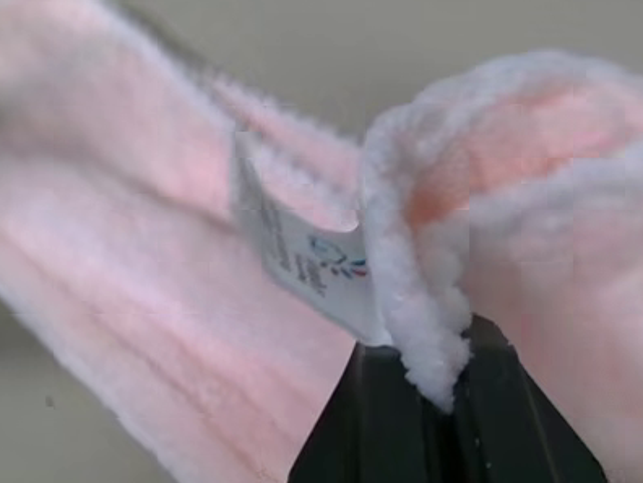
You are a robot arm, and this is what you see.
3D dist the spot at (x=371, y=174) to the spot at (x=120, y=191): 17.7 cm
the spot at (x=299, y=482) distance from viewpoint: 6.2 cm
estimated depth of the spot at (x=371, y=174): 8.5 cm
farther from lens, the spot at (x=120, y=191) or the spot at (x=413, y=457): The spot at (x=120, y=191)
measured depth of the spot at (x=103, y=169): 25.2 cm
